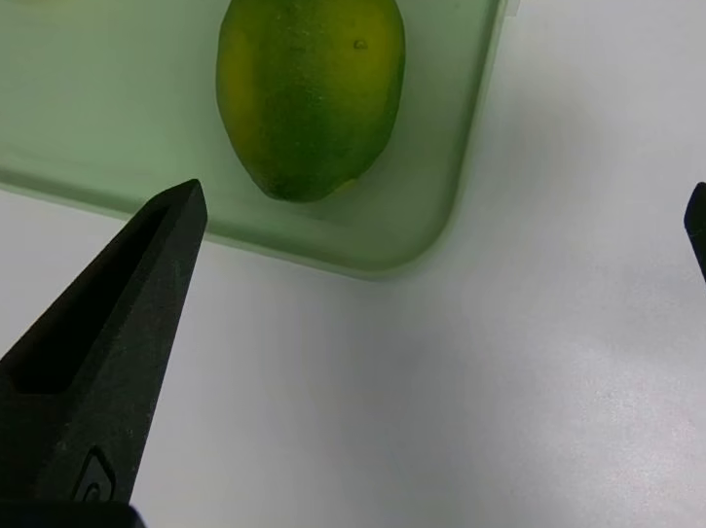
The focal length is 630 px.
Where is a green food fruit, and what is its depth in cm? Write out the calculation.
Location: (312, 31)
Opposite edges: (218, 65), (401, 80)
Apparent size = √((401 − 218)² + (80 − 65)²) = 184 px
Actual size ≈ 5.8 cm
Depth = focal length × actual size ÷ apparent size = 630 × 5.8 ÷ 184 = 19.9 cm
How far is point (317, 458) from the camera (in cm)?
25.9
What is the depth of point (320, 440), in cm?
25.9
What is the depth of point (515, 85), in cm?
24.0
